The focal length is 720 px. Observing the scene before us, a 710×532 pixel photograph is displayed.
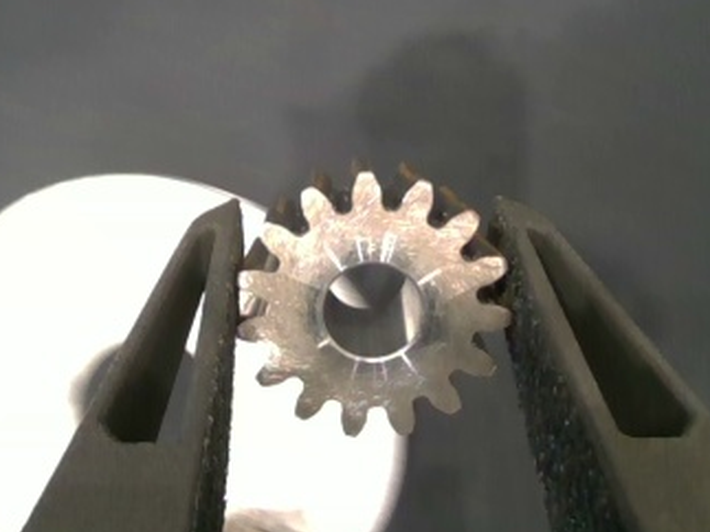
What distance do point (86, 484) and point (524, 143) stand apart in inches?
5.71

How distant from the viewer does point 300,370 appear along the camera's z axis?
112mm

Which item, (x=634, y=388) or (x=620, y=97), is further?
(x=620, y=97)

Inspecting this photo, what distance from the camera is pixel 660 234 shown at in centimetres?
18.7

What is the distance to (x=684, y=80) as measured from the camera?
0.588 ft

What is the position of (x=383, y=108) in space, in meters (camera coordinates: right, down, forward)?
(0.007, -0.041, 0.187)

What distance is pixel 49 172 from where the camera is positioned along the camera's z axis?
19.9cm

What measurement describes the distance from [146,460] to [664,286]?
6.10 inches

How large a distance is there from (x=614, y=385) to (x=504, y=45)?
113 mm

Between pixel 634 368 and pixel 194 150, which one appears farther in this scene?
pixel 194 150

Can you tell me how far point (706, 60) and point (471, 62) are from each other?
5.5cm

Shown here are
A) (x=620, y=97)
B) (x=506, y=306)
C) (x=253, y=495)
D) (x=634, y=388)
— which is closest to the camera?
(x=634, y=388)

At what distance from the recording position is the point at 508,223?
0.111m

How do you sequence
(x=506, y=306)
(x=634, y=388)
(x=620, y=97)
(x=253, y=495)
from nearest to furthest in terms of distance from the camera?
1. (x=634, y=388)
2. (x=506, y=306)
3. (x=620, y=97)
4. (x=253, y=495)

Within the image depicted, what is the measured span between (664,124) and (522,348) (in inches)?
4.05

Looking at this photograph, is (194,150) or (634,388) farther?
(194,150)

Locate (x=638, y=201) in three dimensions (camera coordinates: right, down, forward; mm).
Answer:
(71, -16, 186)

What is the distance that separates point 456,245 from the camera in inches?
4.22

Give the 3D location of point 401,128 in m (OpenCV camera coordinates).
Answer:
(0.012, -0.036, 0.187)

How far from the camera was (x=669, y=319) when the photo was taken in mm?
191

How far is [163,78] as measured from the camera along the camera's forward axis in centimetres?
19.1

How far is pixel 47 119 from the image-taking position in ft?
0.644
